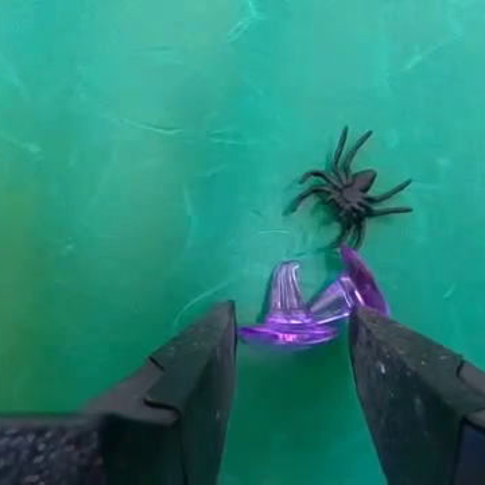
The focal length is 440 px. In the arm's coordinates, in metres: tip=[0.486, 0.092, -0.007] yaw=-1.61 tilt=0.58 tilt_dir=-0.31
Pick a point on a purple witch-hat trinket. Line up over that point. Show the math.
Purple witch-hat trinket: at (287, 306)
Spot straight below the gripper: (293, 322)
Gap right in the picture ≈ -0.003 m
Gap up in the picture ≈ 0.004 m
Picture right, in the arm's axes = (cos(yaw), sin(yaw)) = (cos(-1.61), sin(-1.61)) = (-0.039, -0.999)
Picture up, in the arm's axes = (-sin(yaw), cos(yaw)) = (0.999, -0.039)
Move = gap right × picture right + gap up × picture up = -0.003 × (-0.039, -0.999) + 0.004 × (0.999, -0.039) = (0.004, 0.003) m
New position = tip + move = (0.486, 0.092) + (0.004, 0.003) = (0.490, 0.095) m
Length of the move = √(0.004² + 0.003²) = 0.005 m
Lined up already (within 0.02 m)? 0.005 < 0.02, so yes
